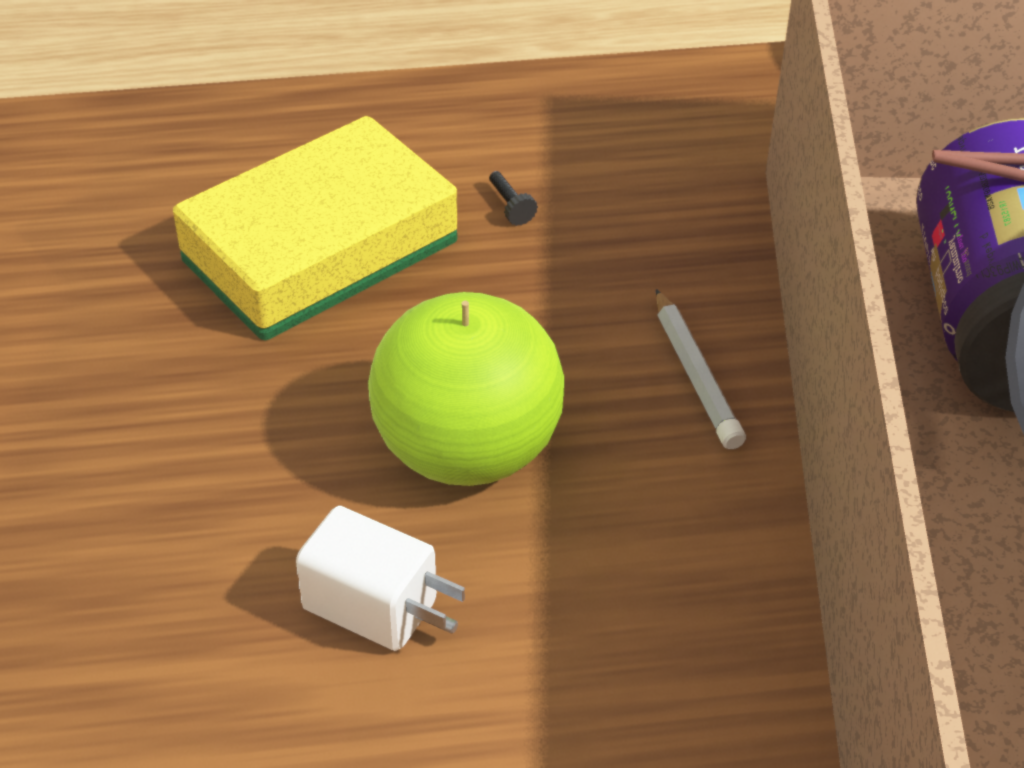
Q: distance from camera to the surface at (526, 423)?
A) 286.1 cm B) 130.7 cm C) 59.7 cm D) 27.3 cm
A: C)
Q: please estimate depth for the surface at (917, 272)
A) 71.3 cm B) 115.0 cm
A: A)
Q: In this picture, how far from the camera is the pencil near (700, 374)?
A) 66.2 cm B) 117.0 cm
A: A)
Q: Looking at this photo, is the surface at (798, 576) or the surface at (515, 13) farther from where the picture was taken?
A) the surface at (515, 13) B) the surface at (798, 576)
A: A)
